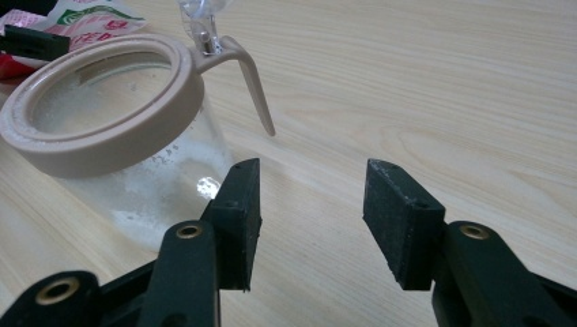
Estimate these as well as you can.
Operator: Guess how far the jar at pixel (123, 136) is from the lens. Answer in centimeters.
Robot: 10.4 cm
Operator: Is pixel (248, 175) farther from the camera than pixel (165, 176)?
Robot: No
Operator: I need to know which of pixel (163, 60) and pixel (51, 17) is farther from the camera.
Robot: Pixel (51, 17)
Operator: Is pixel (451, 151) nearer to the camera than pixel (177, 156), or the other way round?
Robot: Pixel (177, 156)
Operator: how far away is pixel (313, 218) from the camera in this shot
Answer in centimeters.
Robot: 17.6 cm
